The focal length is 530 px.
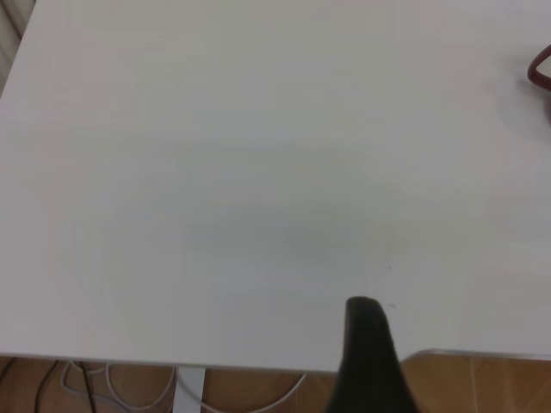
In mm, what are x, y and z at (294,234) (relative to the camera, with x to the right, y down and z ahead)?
(12, 21, 504)

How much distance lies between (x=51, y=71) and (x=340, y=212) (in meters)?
0.356

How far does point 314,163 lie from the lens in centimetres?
53.9

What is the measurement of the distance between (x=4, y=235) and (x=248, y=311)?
0.243 meters

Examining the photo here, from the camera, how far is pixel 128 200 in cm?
52.0

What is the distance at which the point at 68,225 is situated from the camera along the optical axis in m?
0.508

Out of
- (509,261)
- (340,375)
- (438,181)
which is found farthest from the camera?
(438,181)

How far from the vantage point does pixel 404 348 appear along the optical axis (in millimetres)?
459

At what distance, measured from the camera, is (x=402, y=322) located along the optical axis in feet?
1.535

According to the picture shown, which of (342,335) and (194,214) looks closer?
(342,335)

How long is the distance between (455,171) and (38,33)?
490 millimetres

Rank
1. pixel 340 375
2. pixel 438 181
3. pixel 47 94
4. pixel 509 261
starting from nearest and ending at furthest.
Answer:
pixel 340 375 < pixel 509 261 < pixel 438 181 < pixel 47 94

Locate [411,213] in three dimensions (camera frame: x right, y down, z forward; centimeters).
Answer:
(12.6, 0.1, 51.4)

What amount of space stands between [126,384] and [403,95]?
1027 mm

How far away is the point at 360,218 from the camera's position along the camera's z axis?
0.512 metres

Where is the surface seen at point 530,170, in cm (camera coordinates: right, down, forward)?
(25.0, -4.2, 53.5)

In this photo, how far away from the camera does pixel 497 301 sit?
1.564 feet

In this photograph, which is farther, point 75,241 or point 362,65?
point 362,65

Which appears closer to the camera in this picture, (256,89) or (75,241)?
(75,241)

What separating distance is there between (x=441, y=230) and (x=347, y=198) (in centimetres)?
9.4

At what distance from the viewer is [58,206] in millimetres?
517

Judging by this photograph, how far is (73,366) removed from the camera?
1.309m

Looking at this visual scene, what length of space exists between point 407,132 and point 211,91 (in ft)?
0.707
